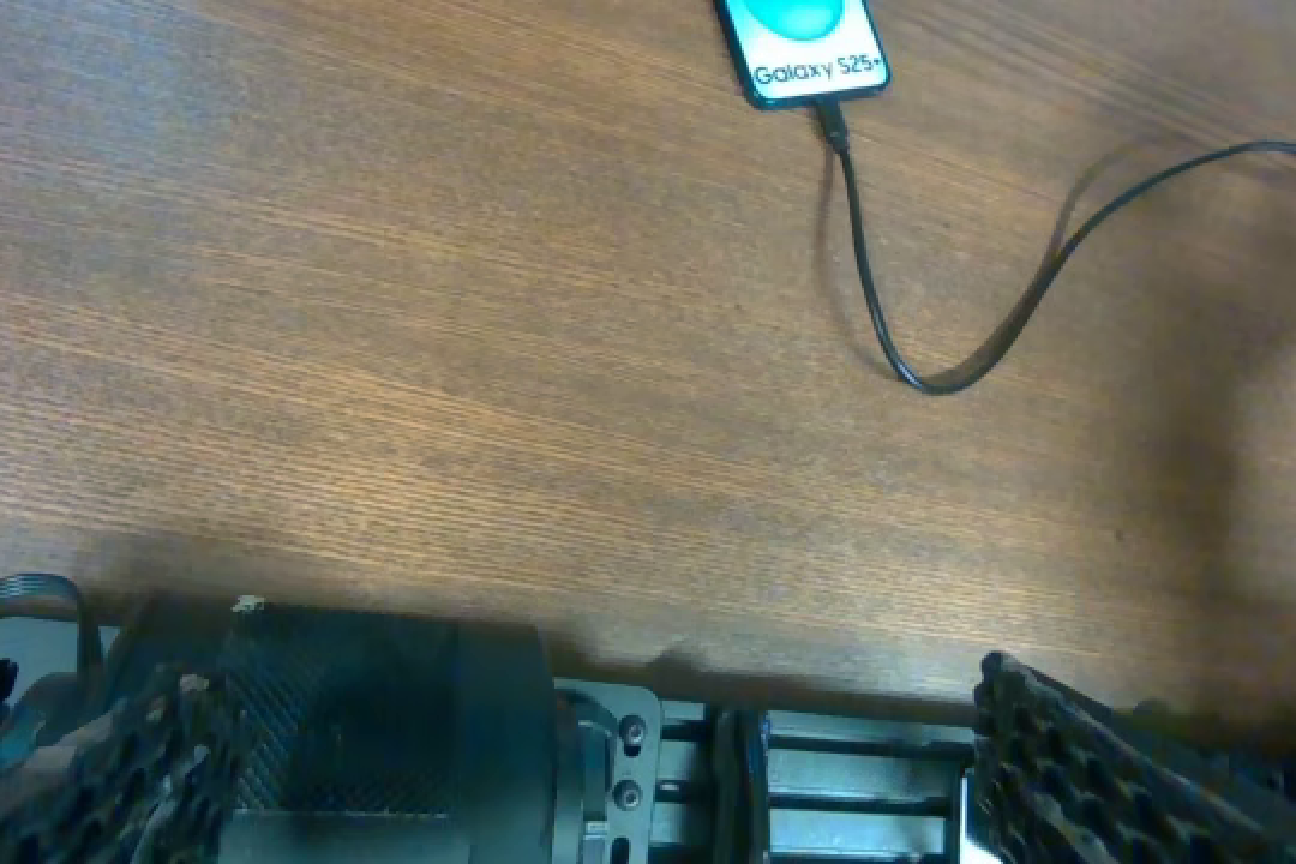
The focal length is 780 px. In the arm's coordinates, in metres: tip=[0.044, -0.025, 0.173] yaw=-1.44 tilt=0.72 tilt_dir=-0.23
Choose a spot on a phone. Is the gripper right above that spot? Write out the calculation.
Phone: at (810, 56)
Spot straight below the gripper: (453, 633)
Error right in the image ≈ 0.147 m
Error up in the image ≈ 0.255 m
Image right, in the arm's axes = (cos(yaw), sin(yaw)) = (cos(-1.44), sin(-1.44)) = (0.130, -0.991)
Image up, in the arm's axes = (-sin(yaw), cos(yaw)) = (0.991, 0.130)
Move = error right × image right + error up × image up = 0.147 × (0.130, -0.991) + 0.255 × (0.991, 0.130) = (0.272, -0.113) m
Goal = tip + move = (0.044, -0.025) + (0.272, -0.113) = (0.316, -0.138) m
Distance to move = √(0.272² + (-0.113)²) = 0.295 m
Lined up (within 0.02 m)? 0.295 ≥ 0.02, so no
